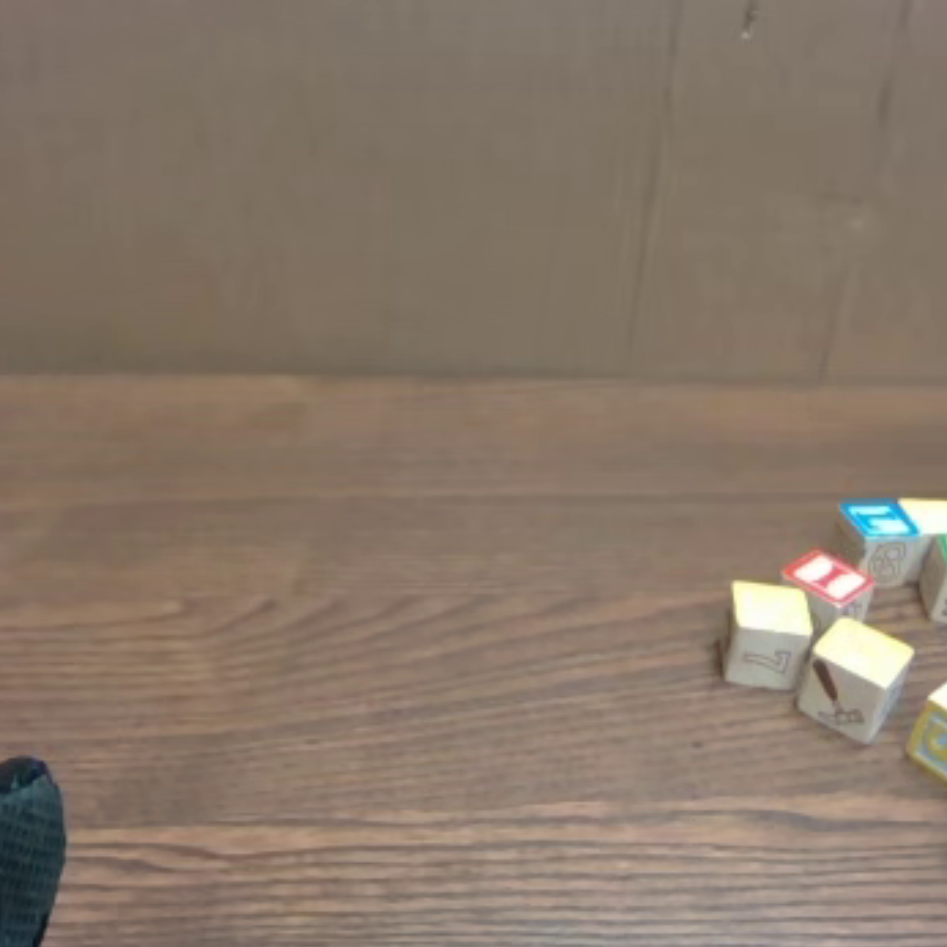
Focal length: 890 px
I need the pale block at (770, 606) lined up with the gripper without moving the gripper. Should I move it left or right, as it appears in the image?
Left.
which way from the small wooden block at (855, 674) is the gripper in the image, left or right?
Left.
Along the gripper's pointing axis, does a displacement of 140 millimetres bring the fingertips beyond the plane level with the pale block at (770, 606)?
No.
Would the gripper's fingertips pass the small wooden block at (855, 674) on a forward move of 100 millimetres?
No.
